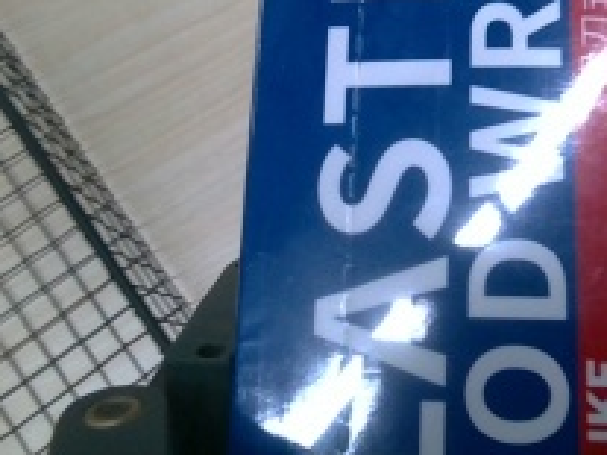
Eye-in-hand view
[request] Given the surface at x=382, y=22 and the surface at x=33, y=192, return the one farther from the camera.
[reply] surface at x=33, y=192
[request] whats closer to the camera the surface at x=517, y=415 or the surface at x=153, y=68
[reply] surface at x=517, y=415
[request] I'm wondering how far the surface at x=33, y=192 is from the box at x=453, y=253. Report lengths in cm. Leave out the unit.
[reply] 24.2
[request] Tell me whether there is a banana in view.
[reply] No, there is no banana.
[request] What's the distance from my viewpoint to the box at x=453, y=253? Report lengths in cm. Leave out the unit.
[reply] 7.1
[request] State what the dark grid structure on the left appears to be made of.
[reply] It appears to be made of thin metal wire mesh.
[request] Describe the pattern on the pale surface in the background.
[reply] It has a faint, streaky wood-grain pattern.
